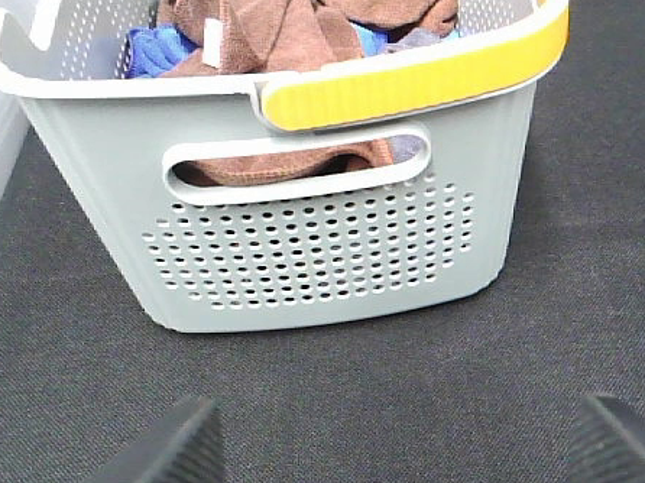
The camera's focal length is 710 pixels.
[request] Which of the blue cloth seen at (149, 51) and the small white tag seen at (208, 45) is the closer one to the gripper's fingertips?
[reply] small white tag
[request] The towel seen at (259, 16) stays put; if you carried the blue cloth seen at (149, 51) there, would you move it right or left across the image?
[reply] right
[request] Along the gripper's pointing axis, does a displacement of 0.8 metres bring the fingertips beyond the plane level with the towel seen at (259, 16)?
[reply] Yep.
